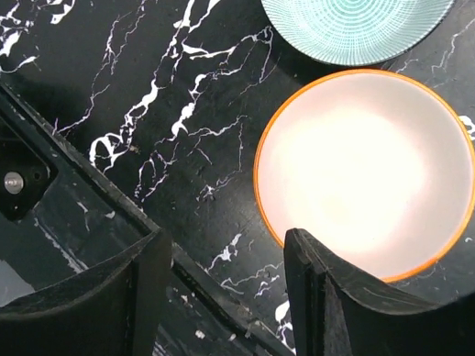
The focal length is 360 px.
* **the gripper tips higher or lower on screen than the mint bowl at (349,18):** lower
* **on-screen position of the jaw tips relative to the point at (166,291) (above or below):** above
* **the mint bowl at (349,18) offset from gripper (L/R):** right 7.5 cm
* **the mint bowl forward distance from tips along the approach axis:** 14.4 cm
